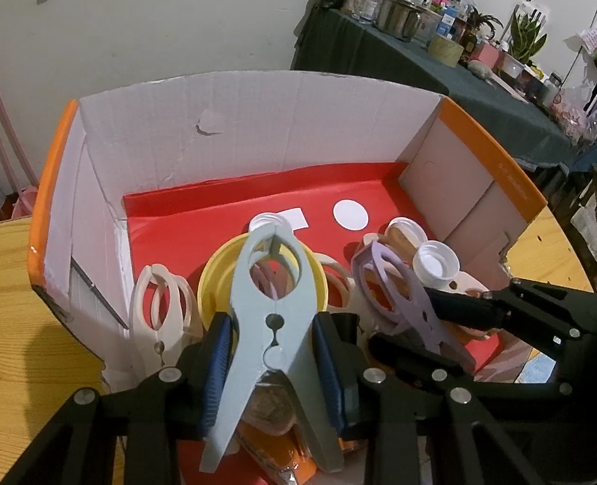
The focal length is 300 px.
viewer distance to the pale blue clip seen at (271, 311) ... 11.3 centimeters
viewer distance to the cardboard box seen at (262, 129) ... 18.7 centimeters
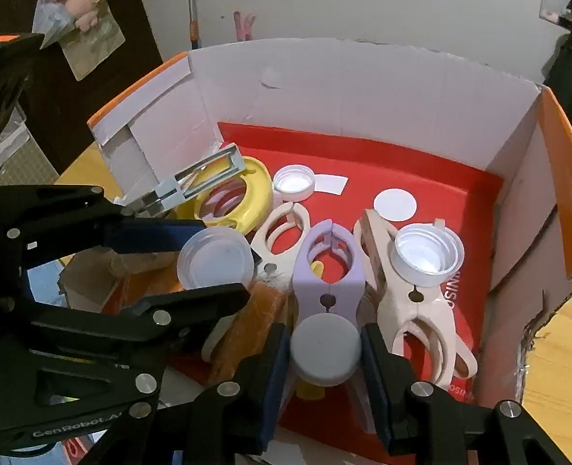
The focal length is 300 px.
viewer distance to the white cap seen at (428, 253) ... 12.9 centimeters
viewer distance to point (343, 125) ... 22.0 centimeters
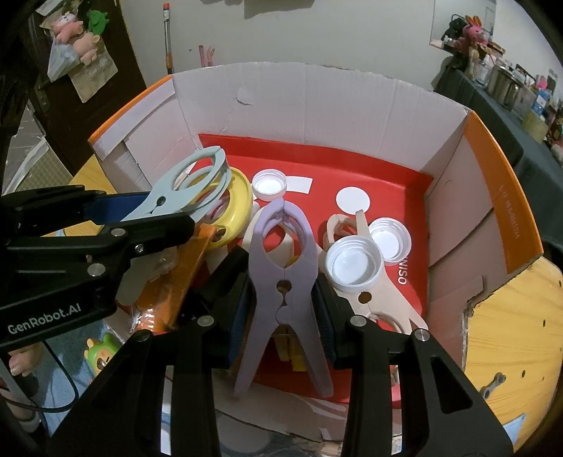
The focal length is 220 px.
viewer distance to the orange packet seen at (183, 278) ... 12.2 centimeters
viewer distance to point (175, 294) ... 12.0 centimeters
